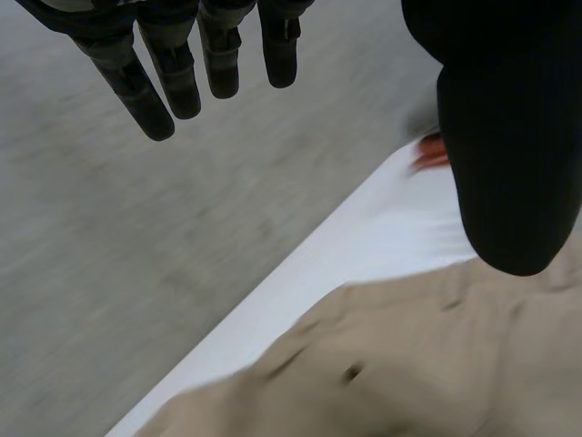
By my estimate, pixel 353,41 is 84.8cm from the camera.
From pixel 172,146 to pixel 20,108 it is 21.0cm.
Of the two, pixel 376,290 and pixel 134,225, the one nearest the camera is pixel 376,290.
With pixel 172,146 set to zero depth, pixel 357,148 sits at 23.4cm.
Relative to the camera, pixel 135,380 sits at a depth of 54.5cm.
The depth of pixel 20,108 is 49.2cm.
The vector from pixel 135,380 to pixel 357,148 has a length of 64.5cm.
